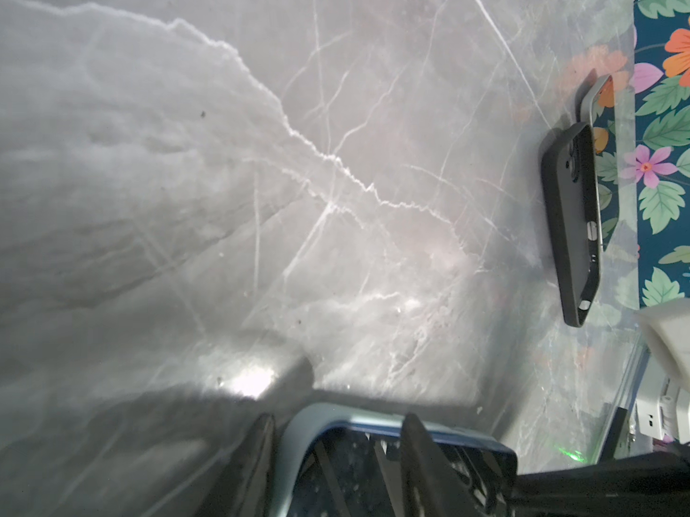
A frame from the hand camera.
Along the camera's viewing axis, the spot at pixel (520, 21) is nineteen centimetres out.
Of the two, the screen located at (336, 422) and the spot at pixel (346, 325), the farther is the spot at pixel (346, 325).
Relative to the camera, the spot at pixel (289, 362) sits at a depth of ten centimetres.
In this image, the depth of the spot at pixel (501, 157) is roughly nineteen centimetres.
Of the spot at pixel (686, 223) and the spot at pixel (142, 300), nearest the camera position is the spot at pixel (142, 300).
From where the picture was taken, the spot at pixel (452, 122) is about fifteen centimetres away.
